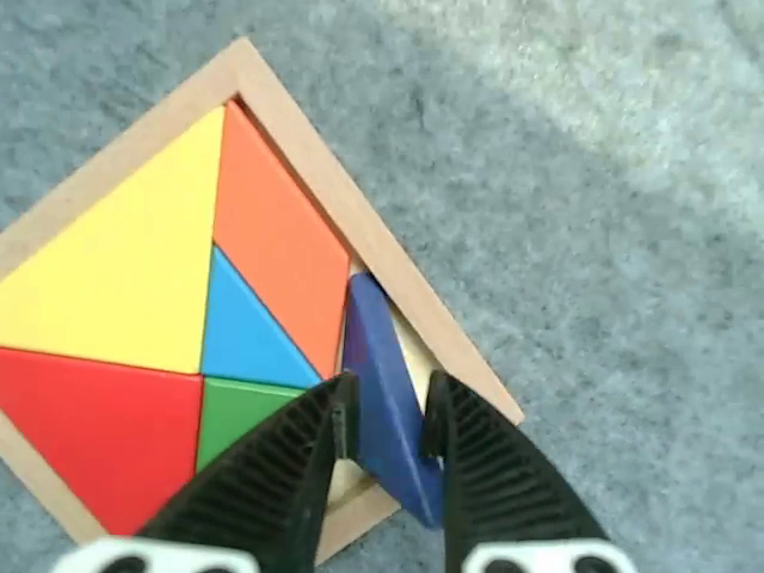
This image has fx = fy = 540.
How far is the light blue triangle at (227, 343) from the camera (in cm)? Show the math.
True span ≈ 2.2 cm
Endpoints: (202, 364), (267, 312)
Apparent span = √((267 - 202)² + (364 - 312)²) = 83 px
Depth = focal length × true span / apparent span = 540 × 2.2 / 83 = 14.3 cm
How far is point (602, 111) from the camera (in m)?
0.141
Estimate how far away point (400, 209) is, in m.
0.144
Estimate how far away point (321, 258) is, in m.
0.137
